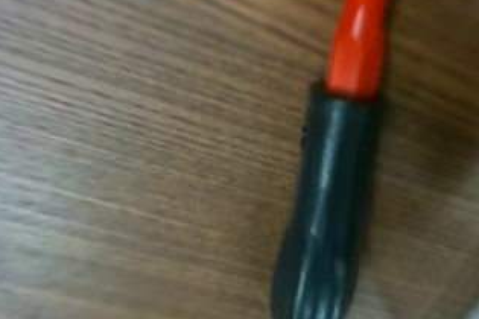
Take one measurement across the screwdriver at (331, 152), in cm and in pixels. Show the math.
Actual span: about 1.7 cm
Opposite edges: (301, 147), (373, 161)
Span in the image = sqrt((373 - 301)^2 + (161 - 147)^2) = 73 px
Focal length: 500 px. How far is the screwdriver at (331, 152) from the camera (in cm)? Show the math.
Distance = focal length * actual span / span in the image = 500 * 1.7 / 73 = 11.6 cm
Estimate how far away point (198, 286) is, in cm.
14.8
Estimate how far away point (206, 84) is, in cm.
11.7
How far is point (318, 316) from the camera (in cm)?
13.2
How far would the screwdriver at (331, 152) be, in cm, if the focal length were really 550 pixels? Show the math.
Distance = focal length * actual span / span in the image = 550 * 1.7 / 73 = 12.8 cm
